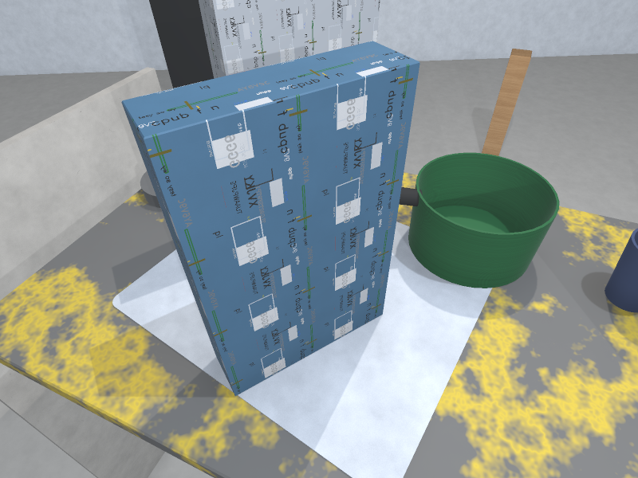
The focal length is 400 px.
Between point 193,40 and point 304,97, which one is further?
point 193,40

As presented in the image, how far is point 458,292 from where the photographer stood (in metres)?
0.51

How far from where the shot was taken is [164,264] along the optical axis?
0.55 m

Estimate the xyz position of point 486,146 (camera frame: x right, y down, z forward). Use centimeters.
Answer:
(97.7, -53.6, 234.7)

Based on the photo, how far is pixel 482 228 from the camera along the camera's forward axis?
586 millimetres

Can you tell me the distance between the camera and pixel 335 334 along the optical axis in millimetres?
449

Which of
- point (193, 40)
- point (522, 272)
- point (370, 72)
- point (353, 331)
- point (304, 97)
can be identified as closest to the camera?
point (304, 97)

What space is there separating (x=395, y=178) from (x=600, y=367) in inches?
12.38

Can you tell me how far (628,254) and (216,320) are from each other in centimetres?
45.0

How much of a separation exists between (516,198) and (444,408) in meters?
0.32

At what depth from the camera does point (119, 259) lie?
1.847 feet

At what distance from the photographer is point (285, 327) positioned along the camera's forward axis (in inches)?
15.23

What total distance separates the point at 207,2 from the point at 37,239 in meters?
0.50

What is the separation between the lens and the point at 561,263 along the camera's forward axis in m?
0.54

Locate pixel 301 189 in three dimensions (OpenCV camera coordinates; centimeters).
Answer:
(-1.2, -3.6, 29.2)

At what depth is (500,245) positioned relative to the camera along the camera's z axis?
1.496ft

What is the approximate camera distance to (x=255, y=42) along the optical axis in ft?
1.43

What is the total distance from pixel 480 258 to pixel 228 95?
35.3 centimetres

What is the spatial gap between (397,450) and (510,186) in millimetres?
386

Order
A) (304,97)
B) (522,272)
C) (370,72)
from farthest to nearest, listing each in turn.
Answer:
(522,272) > (370,72) > (304,97)

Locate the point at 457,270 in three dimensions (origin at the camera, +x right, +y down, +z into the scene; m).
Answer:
(0.172, 0.039, 0.500)

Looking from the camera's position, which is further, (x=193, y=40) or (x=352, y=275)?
(x=193, y=40)

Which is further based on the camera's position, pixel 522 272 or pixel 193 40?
pixel 193 40
